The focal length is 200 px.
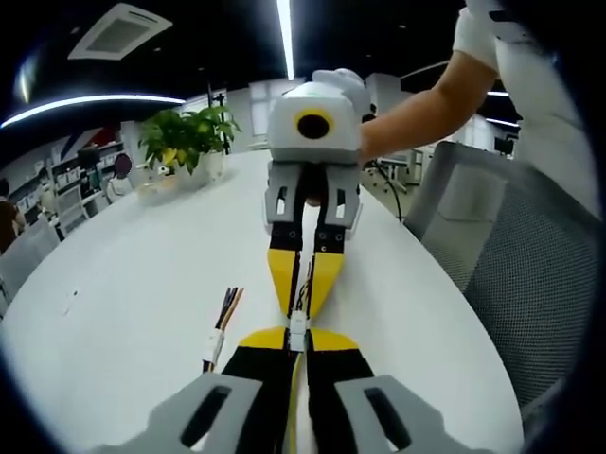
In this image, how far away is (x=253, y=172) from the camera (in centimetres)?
76.5

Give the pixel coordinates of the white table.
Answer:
(114, 285)

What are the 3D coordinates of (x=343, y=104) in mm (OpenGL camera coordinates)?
(30, 93, -118)

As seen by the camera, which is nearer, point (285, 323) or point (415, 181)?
point (285, 323)

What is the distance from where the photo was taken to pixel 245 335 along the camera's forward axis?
156mm

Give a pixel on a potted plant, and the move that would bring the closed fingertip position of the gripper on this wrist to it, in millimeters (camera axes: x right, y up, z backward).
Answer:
(185, 137), offset (-367, 364, -383)

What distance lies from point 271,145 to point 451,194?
0.949 ft

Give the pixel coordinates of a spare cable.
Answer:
(217, 336)

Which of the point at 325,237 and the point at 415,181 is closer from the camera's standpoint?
the point at 325,237

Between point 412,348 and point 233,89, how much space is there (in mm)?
5967

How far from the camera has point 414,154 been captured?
2759 millimetres

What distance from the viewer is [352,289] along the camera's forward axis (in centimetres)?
20.0

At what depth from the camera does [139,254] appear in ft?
0.90

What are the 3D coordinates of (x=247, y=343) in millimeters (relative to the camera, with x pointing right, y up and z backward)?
(-24, -50, -80)

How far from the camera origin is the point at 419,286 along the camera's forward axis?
0.631 feet

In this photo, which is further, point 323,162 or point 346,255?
point 346,255

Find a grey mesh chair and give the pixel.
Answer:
(511, 246)

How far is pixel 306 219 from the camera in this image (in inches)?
13.88

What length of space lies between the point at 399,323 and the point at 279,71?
569.3 cm

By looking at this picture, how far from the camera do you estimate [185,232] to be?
340mm

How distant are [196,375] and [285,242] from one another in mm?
133
